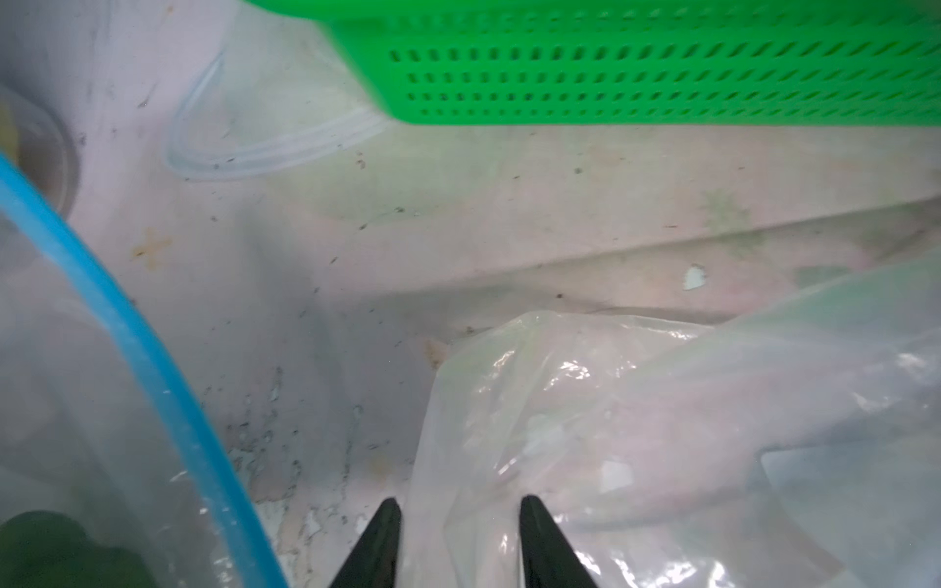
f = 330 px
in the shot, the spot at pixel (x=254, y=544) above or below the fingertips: Below.
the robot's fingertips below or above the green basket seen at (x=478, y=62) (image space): Below.
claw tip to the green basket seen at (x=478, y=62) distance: 14 cm.
